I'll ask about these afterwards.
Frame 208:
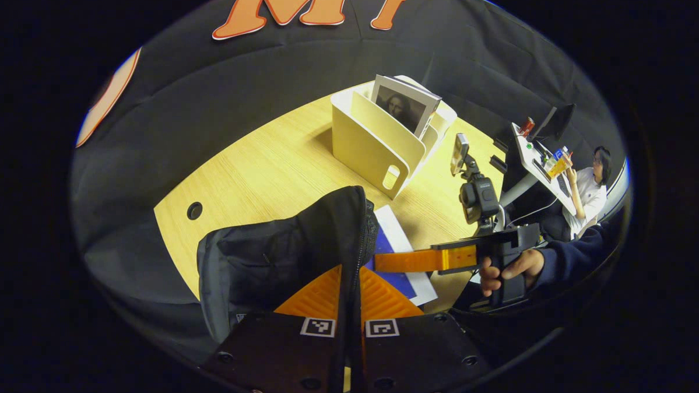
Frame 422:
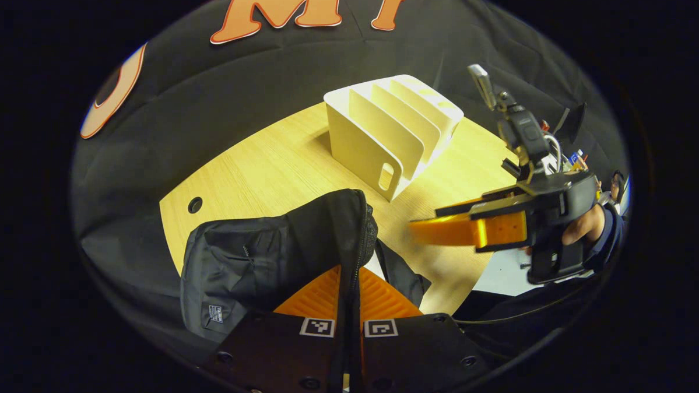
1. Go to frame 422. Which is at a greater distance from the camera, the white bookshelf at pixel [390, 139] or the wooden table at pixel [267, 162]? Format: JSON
{"result": "wooden table"}
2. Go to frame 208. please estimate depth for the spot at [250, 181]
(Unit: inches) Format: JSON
{"result_in": 17.3}
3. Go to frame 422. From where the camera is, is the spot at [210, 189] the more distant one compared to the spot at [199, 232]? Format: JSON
{"result": true}
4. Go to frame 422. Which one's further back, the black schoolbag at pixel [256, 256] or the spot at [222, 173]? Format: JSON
{"result": "spot at [222, 173]"}
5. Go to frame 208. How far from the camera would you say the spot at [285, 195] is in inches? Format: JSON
{"result_in": 16.8}
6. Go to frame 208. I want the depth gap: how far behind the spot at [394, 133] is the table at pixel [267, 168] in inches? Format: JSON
{"result_in": 2.5}
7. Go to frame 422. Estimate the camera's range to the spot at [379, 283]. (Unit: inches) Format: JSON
{"result_in": 4.4}
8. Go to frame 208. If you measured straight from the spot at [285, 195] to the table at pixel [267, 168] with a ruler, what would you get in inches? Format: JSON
{"result_in": 4.5}
